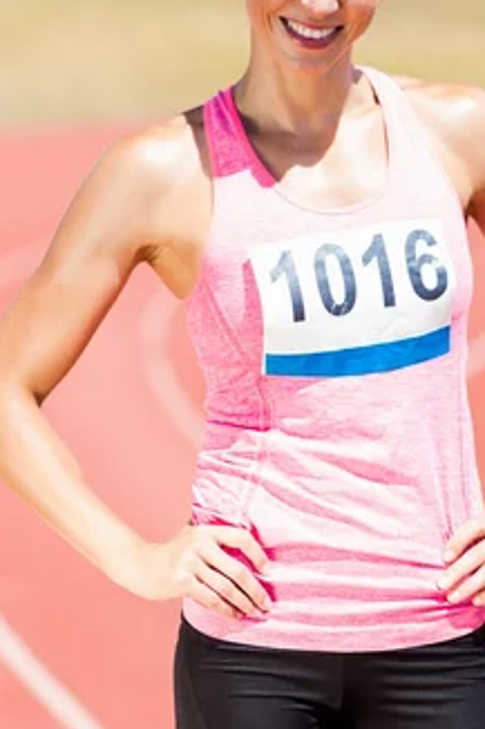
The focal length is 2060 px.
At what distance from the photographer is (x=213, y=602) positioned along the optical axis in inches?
102

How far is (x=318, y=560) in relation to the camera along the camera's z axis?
2595 mm

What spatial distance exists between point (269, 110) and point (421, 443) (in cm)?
49

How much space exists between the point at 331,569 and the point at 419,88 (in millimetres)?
671

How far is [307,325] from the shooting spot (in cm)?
257

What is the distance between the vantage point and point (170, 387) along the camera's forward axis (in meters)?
12.6

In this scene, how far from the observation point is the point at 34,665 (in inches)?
294

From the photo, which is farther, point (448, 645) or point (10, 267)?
point (10, 267)

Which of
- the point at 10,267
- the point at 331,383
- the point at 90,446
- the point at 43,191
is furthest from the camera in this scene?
the point at 43,191

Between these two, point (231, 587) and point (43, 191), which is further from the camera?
point (43, 191)

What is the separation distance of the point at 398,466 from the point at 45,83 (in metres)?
35.3

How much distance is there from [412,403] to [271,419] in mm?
179

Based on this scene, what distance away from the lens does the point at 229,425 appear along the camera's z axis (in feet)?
8.74

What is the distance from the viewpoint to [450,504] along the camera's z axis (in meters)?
2.65

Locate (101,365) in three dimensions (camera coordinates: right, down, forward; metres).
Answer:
(-0.91, 0.01, 13.40)

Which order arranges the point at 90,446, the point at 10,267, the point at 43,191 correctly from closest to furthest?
the point at 90,446
the point at 10,267
the point at 43,191

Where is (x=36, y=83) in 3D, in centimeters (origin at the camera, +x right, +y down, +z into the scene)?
(-370, -505, 3723)

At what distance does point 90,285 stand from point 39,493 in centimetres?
29

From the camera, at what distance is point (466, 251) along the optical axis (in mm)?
2646

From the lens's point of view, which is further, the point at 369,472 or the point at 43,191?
the point at 43,191

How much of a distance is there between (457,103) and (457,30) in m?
42.1

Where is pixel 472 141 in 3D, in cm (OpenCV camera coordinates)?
(30, -29, 272)

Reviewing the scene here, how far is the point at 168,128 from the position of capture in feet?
8.76
